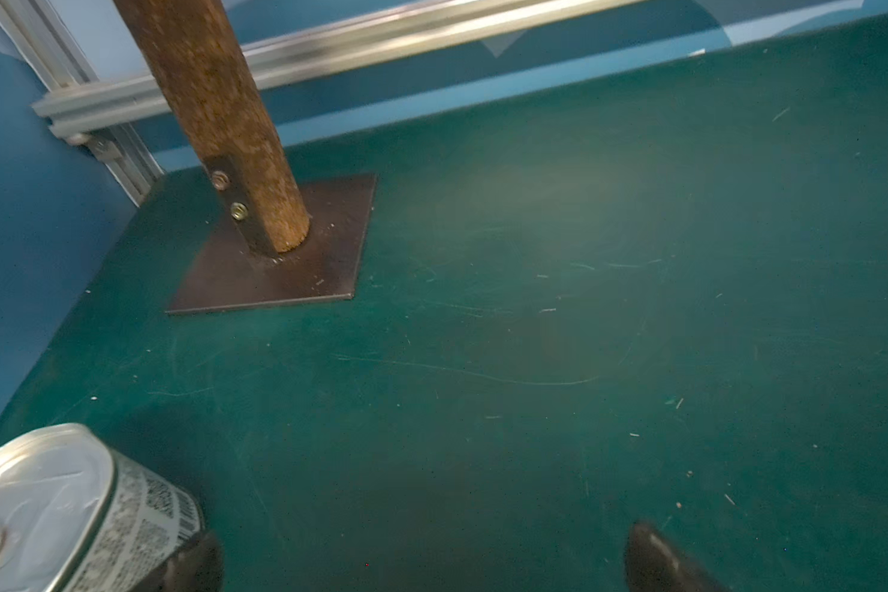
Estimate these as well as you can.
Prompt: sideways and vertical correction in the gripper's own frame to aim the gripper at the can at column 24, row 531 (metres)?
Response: 0.144 metres left and 0.046 metres down

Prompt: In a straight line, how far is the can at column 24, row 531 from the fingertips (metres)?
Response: Roughly 0.155 metres

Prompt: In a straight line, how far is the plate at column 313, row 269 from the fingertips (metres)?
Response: Roughly 0.214 metres

